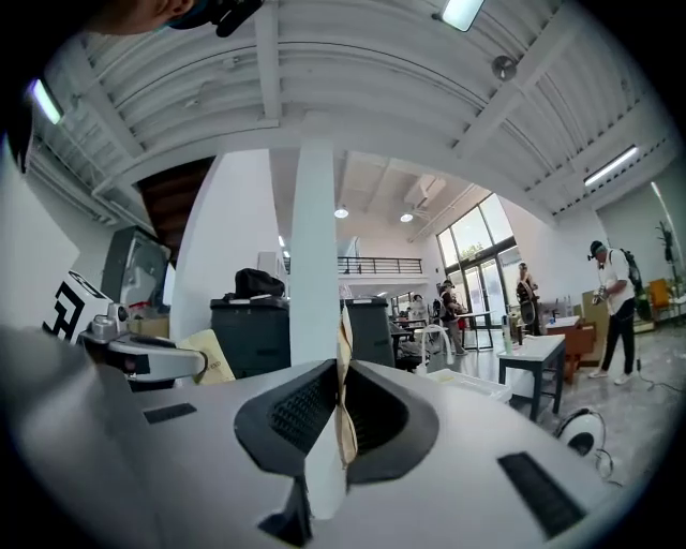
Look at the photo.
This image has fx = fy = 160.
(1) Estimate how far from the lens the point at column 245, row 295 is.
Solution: It's 94.7 cm away.
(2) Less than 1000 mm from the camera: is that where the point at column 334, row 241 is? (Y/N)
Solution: Y
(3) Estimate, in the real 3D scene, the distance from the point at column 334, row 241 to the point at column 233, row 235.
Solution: ~127.4 cm
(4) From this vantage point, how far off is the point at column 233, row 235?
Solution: I'd say 139.3 cm.
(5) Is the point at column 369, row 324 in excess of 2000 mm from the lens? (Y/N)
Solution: N
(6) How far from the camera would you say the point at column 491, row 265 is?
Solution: 408.1 cm from the camera.
